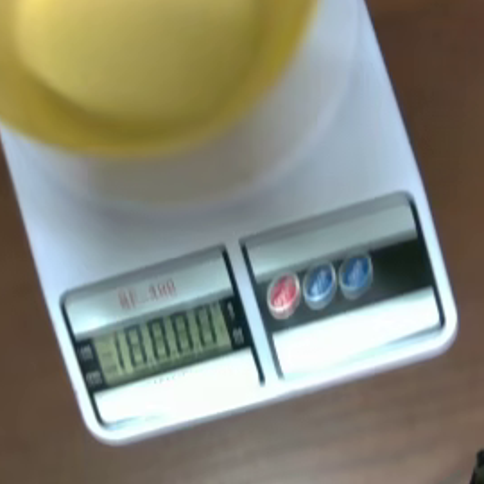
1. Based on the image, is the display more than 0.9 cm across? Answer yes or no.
yes
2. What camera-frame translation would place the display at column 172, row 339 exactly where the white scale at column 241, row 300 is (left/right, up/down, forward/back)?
right: 2.6 cm / up: 1.5 cm / back: 0.2 cm
